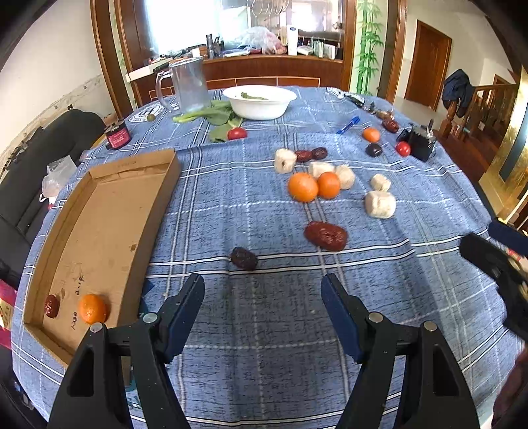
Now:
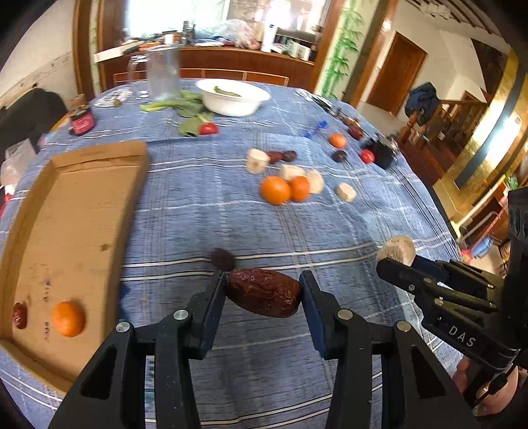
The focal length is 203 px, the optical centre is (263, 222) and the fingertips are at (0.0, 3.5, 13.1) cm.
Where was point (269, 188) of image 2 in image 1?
[295, 186]
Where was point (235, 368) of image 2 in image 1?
[244, 369]
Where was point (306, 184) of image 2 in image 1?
[336, 180]
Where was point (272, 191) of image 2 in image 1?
[297, 188]
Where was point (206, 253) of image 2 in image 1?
[228, 252]
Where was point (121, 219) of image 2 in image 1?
[147, 220]
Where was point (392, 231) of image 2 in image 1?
[431, 227]
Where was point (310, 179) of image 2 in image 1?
[340, 175]
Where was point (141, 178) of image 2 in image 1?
[171, 183]
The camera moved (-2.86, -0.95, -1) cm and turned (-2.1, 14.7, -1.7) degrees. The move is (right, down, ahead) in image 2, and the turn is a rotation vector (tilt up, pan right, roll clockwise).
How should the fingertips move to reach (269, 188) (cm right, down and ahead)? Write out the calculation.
In image 1: (295, 186)
Lens distortion: small
With the camera's turn undone = (295, 186) rotated by (2.1, -14.7, 1.7) degrees = (244, 179)
Parallax in x = 244 − 269 = -25 px
Pixels from centre = 244 − 263 = -19 px
Depth = (focal length × move right − pixels from centre × move ahead) ÷ parallax = (203 × (-2.86) − (-19) × (-1)) ÷ (-25) = (-580.58 − 19) ÷ (-25) = -599.58 ÷ (-25) = 24.0 cm
Right of the camera = (x − centre x) × depth ÷ focal length = (269 − 263) × 24.0 ÷ 203 = 0.7 cm
Down from the camera = (y − centre y) × depth ÷ focal length = (188 − 222) × 24.0 ÷ 203 = -4.0 cm
From the fingertips = (right, down, depth) − fingertips = (0.7, -4.0, 24.0) − (0.0, 3.5, 13.1) = (0.7, -7.5, 10.9) cm
Would the fingertips close on that exact spot? no
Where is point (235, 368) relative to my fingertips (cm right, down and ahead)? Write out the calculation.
In image 1: (244, 369)
Lens distortion: large, but it has little effect on this depth
With the camera's turn undone = (244, 369) rotated by (2.1, -14.7, 1.7) degrees = (186, 365)
Parallax in x = 186 − 235 = -49 px
Pixels from centre = 186 − 263 = -77 px
Depth = (focal length × move right − pixels from centre × move ahead) ÷ parallax = (203 × (-2.86) − (-77) × (-1)) ÷ (-49) = (-580.58 − 77) ÷ (-49) = -657.58 ÷ (-49) = 13.4 cm
Right of the camera ≈ -2.3 cm
Down from the camera ≈ 11.9 cm
From the fingertips = (right, down, depth) − fingertips = (-2.3, 11.9, 13.4) − (0.0, 3.5, 13.1) = (-2.3, 8.4, 0.3) cm
Would the fingertips close on that exact spot? no
